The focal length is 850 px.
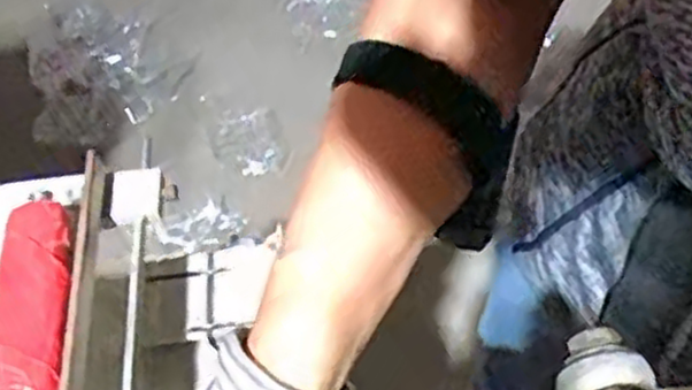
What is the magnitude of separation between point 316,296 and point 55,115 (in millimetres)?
1310

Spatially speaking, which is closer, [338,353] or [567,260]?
[338,353]

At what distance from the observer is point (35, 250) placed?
0.373m

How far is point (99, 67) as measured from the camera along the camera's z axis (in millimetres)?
1599

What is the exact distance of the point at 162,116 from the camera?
1.583 meters

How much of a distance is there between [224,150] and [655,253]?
3.953 ft

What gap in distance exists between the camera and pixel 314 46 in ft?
5.620

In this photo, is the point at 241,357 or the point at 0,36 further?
the point at 0,36

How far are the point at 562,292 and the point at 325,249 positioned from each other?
0.194 meters

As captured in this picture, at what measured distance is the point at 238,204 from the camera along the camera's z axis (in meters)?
1.460

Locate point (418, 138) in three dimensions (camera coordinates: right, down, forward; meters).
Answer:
(0.029, -0.023, 0.349)

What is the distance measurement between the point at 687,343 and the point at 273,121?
125.2cm

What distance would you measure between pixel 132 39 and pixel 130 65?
0.072 metres

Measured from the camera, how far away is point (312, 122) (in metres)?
1.601

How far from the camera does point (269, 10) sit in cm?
177.2

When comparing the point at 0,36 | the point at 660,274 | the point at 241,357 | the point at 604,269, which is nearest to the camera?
the point at 241,357

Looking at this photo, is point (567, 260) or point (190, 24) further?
point (190, 24)

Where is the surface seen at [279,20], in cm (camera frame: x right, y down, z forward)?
(-13.7, -36.0, 176.6)

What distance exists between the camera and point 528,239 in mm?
499

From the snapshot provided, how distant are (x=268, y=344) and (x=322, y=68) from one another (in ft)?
4.570

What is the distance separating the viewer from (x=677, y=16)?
257mm

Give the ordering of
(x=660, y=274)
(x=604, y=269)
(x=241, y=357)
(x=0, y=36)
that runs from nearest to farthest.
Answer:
(x=241, y=357)
(x=660, y=274)
(x=604, y=269)
(x=0, y=36)

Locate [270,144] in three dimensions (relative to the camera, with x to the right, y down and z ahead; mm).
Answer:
(-138, -92, 1557)
